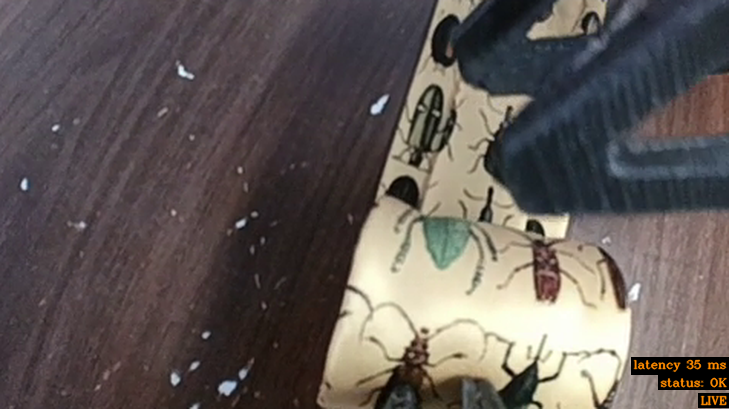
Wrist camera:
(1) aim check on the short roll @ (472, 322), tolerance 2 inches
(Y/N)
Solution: Y
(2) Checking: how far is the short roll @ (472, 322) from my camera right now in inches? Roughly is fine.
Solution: 3 inches
